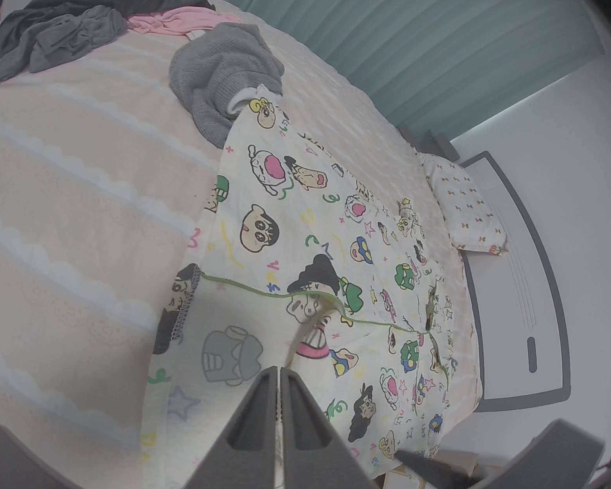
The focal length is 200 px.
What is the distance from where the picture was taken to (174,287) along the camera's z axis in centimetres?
11.8

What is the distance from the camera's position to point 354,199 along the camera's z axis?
0.30 meters

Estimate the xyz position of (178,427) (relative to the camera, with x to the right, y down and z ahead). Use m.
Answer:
(-0.078, 0.117, 0.081)

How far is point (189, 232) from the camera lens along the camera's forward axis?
0.14 m

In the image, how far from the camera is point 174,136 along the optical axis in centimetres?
16.9

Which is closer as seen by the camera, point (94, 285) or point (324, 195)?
point (94, 285)

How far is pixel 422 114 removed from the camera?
1.33 metres

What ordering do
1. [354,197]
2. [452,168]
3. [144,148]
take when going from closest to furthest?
[144,148]
[354,197]
[452,168]

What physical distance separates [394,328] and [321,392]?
170mm

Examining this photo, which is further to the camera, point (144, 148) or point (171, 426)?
point (144, 148)

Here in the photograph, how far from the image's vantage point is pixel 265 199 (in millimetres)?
202

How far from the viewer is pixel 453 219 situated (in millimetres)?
857

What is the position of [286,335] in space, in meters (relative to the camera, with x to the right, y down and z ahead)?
(-0.015, 0.077, 0.162)

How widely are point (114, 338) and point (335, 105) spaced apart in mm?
670

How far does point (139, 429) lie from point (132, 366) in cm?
4.2

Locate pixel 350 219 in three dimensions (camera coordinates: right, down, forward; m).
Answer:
(0.061, -0.033, 0.274)

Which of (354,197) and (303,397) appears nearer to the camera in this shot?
(303,397)

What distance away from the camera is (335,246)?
0.773 feet

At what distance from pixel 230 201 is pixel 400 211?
419mm

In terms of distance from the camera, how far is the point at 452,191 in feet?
3.16

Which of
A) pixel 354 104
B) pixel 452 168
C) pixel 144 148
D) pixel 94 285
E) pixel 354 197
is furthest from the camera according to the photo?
pixel 452 168

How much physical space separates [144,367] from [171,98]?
0.28 meters

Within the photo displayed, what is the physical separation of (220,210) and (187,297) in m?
0.08
